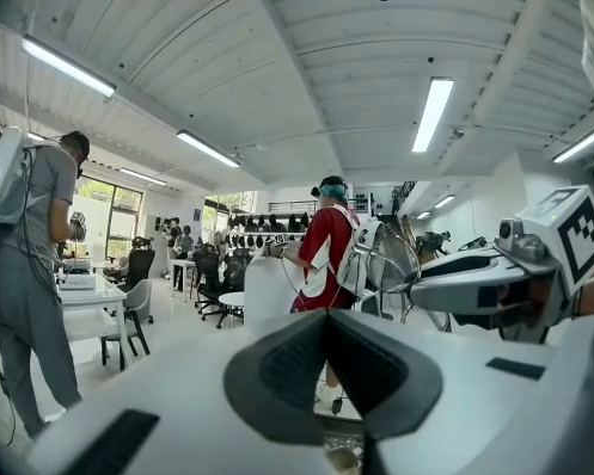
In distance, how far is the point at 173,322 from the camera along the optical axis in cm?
229.6

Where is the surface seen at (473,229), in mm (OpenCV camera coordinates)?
(4201, -84, 3127)

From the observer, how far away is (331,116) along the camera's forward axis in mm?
1999

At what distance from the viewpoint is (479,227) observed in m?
2.915

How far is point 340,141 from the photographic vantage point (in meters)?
2.570

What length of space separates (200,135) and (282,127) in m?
1.407

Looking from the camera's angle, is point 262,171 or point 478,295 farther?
point 262,171

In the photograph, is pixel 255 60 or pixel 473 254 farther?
pixel 255 60

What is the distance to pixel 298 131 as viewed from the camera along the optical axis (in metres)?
2.396

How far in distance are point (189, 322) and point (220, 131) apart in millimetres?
2895

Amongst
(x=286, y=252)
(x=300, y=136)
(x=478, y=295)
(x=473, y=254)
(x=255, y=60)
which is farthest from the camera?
(x=300, y=136)

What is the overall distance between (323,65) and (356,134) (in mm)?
1256

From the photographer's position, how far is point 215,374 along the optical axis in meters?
0.060

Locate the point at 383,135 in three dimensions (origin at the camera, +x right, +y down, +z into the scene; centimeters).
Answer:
(125.7, -151.8, 222.4)

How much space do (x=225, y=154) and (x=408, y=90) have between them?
2.668 meters

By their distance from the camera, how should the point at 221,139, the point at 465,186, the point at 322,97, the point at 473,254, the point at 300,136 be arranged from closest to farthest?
the point at 473,254 → the point at 322,97 → the point at 300,136 → the point at 221,139 → the point at 465,186

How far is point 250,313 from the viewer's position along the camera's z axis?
1.331 m

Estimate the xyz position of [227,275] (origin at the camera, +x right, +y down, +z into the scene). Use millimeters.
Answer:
(-1184, 650, 3031)

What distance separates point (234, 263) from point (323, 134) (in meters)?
2.516

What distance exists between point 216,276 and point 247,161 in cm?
227.7

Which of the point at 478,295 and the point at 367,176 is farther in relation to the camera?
the point at 367,176

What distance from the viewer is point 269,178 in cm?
421.9

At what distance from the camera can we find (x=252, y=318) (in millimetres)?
1327
